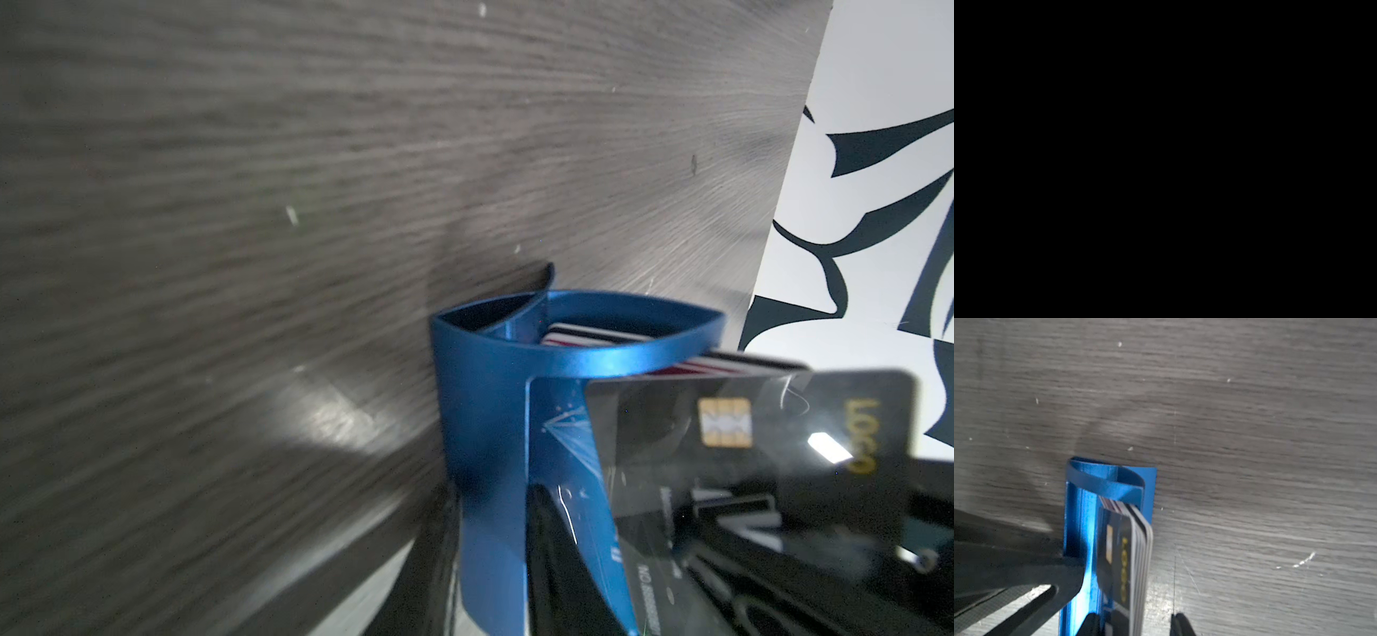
**how much left or right till im lined up with the small blue plastic stand @ column 1078, row 523
A rough figure will do.**
left by 3 centimeters

**Along the gripper's pointing direction, would the small blue plastic stand @ column 1078, row 523 lie beyond a 9.8 centimeters advance? Yes or no?**
no

**How far vertically does the small blue plastic stand @ column 1078, row 523 sit from the gripper's forward line, in the gripper's own frame? A rough figure will do.**
up by 1 centimeter

